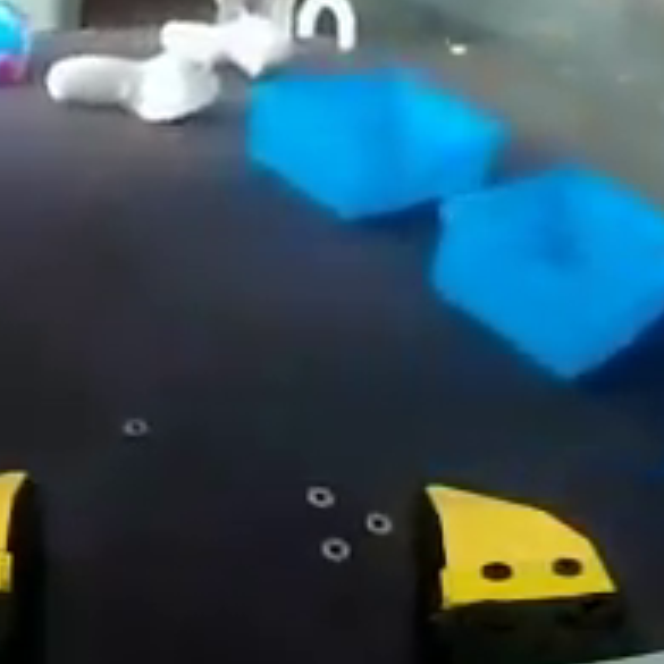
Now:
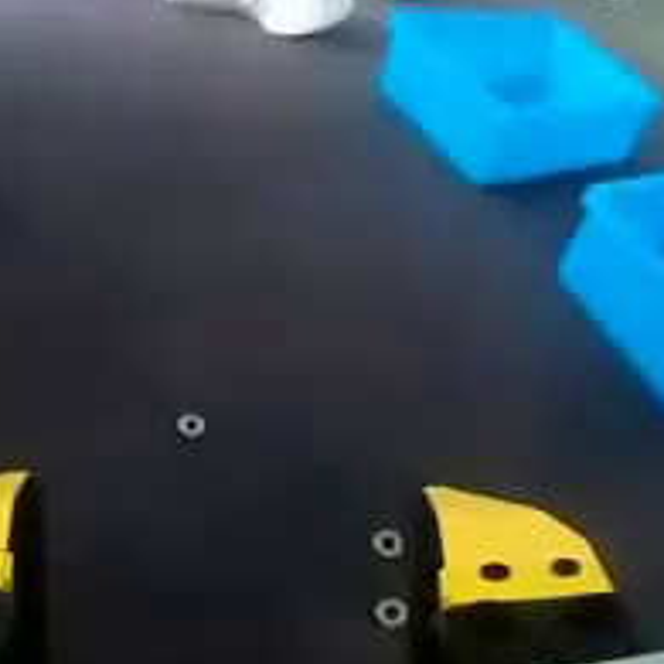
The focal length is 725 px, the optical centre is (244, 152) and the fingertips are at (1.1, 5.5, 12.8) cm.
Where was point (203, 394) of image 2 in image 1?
[145, 405]
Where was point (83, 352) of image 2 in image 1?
[37, 383]
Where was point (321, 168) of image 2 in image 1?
[211, 222]
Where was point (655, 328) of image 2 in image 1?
[525, 310]
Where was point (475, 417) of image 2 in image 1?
[385, 402]
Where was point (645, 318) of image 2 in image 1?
[514, 303]
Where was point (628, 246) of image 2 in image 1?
[489, 248]
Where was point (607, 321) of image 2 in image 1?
[479, 311]
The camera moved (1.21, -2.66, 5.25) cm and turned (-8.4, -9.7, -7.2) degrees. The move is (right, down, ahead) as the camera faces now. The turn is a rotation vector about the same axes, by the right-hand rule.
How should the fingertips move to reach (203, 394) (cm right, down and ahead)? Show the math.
Match in image 1: (145, 405)
Lens distortion: large, but it mostly cancels out here
Corrected for the turn = (145, 405) rotated by (8.4, 9.7, 7.2) degrees = (247, 283)
Shift in y = 283 - 394 = -111 px
Pixels from centre = 283 - 152 = 131 px
Depth = (focal length · move down - pixels from centre · move ahead) / shift = (725 · (-2.66) - 131 · 5.25) / (-111) = (-1928.5 - 687.75) / (-111) = -2616.25 / (-111) = 23.6 cm
Right of the camera ≈ -1.4 cm
Down from the camera ≈ 8.2 cm
Offset = (right, down, depth) - fingertips = (-1.4, 8.2, 23.6) - (1.1, 5.5, 12.8) = (-2.5, 2.7, 10.8) cm
Between the fingers? no
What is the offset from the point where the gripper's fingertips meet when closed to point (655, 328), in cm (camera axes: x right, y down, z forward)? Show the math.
Match in image 1: (525, 310)
Lens distortion: too large to triangulate
Depth by eye ≈ 27.9 cm
Right of the camera ≈ 18.3 cm
Down from the camera ≈ 7.8 cm
Offset = (right, down, depth) - fingertips = (18.3, 7.8, 27.9) - (1.1, 5.5, 12.8) = (17.2, 2.3, 15.1) cm
Between the fingers? no
